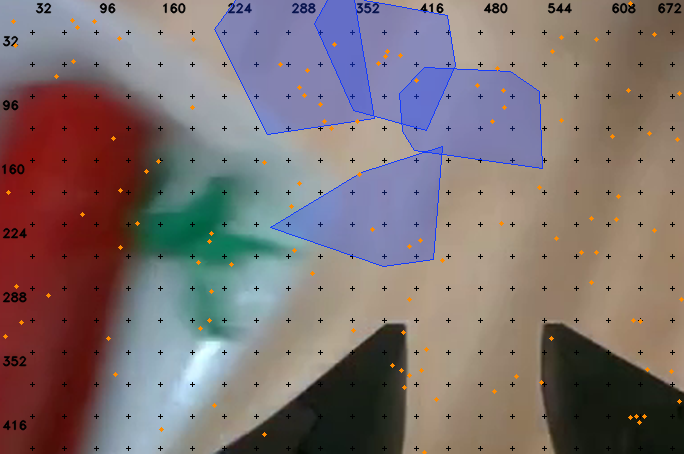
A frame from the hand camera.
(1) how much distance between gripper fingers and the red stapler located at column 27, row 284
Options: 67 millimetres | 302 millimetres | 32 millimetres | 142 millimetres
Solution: 142 millimetres
